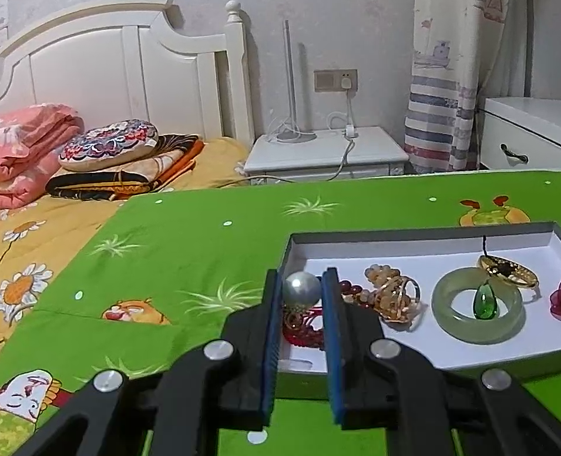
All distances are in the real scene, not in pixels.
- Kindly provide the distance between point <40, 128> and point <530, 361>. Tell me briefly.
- Roughly 1.555 m in a straight line.
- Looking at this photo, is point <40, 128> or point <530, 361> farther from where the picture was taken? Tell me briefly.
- point <40, 128>
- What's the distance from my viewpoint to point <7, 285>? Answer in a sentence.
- Point <7, 285> sits about 0.637 m away.
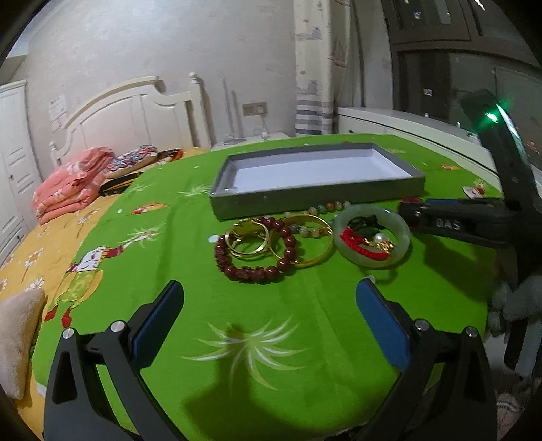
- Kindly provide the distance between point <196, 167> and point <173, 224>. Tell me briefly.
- Roughly 0.233 m in a straight line.
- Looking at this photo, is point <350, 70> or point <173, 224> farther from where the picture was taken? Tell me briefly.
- point <350, 70>
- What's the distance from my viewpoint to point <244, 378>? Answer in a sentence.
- Point <244, 378> sits about 0.104 m away.
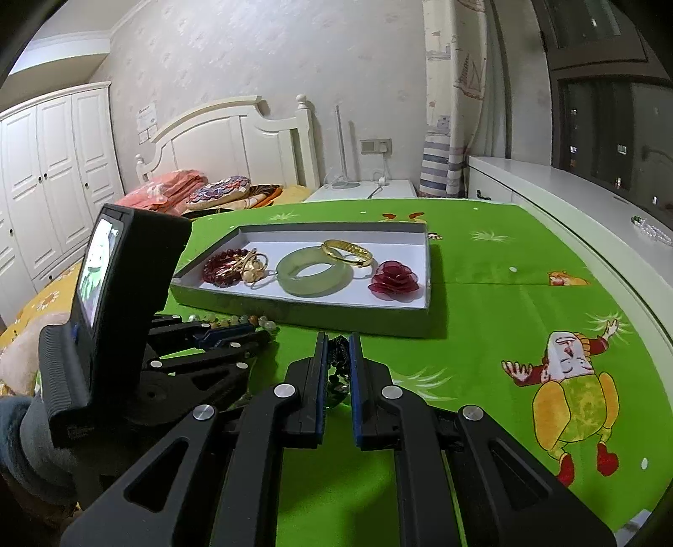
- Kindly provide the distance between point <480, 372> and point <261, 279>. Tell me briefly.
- Roughly 0.254 m in a straight line.
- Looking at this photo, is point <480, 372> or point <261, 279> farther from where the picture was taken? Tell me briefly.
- point <261, 279>
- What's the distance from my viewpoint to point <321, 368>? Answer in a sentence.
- Point <321, 368> sits about 0.091 m away.
